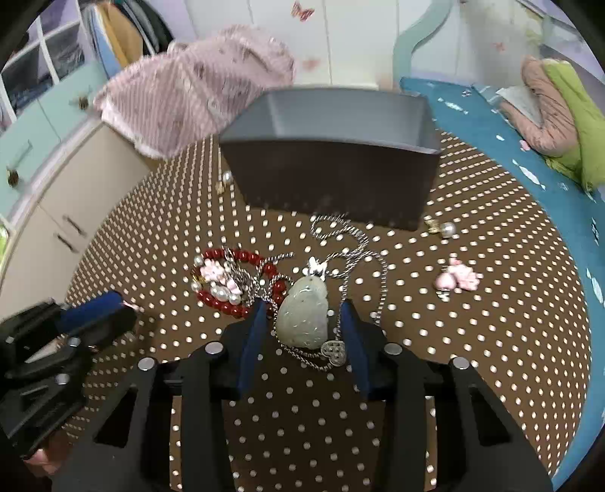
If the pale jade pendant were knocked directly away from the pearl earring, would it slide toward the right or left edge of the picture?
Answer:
left
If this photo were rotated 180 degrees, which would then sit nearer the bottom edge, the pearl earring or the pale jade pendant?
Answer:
the pearl earring
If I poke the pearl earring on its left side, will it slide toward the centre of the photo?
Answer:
no
